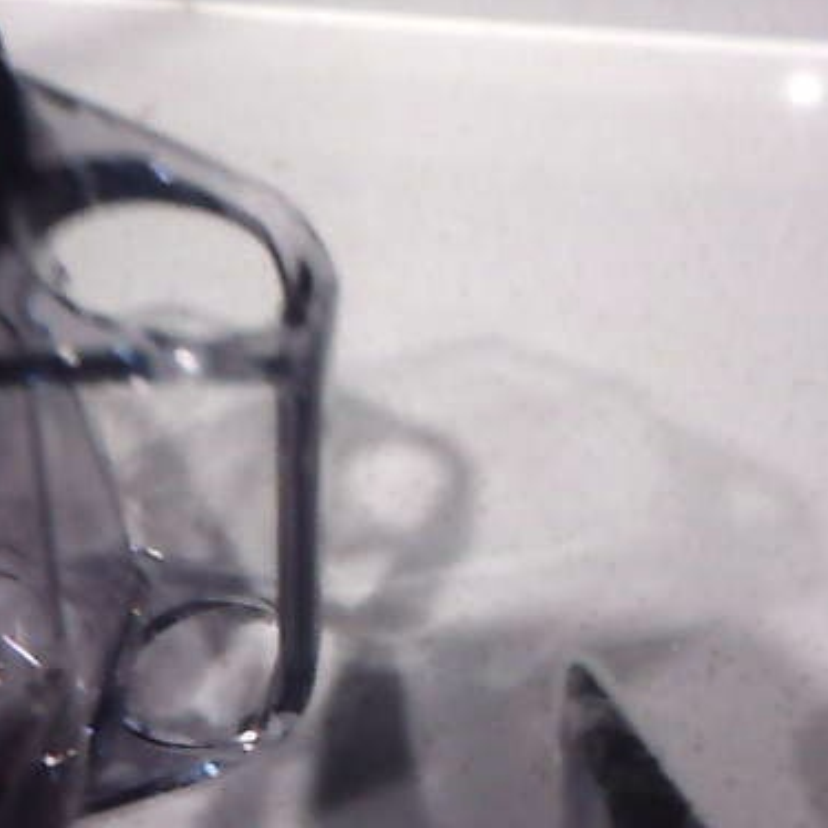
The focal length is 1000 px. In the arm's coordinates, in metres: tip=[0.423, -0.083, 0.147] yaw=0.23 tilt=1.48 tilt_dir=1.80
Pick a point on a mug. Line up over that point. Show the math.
Mug: pixel (27, 497)
Going straight down, the gripper lands: below the picture
Gap right in the picture: about -0.061 m
Gap up in the picture: about 0.067 m
Picture right, in the arm's axes = (cos(yaw), sin(yaw)) = (cos(0.23), sin(0.23)) = (0.974, 0.228)
Picture up, in the arm's axes = (-sin(yaw), cos(yaw)) = (-0.228, 0.974)
Move = gap right * picture right + gap up * picture up = -0.061 * (0.974, 0.228) + 0.067 * (-0.228, 0.974) = (-0.075, 0.051) m
Target = tip + move = (0.423, -0.083) + (-0.075, 0.051) = (0.348, -0.032) m
Length of the move = sqrt((-0.075)^2 + 0.051^2) = 0.091 m
Lined up before moving (within 0.02 m)? 0.091 >= 0.02, so no
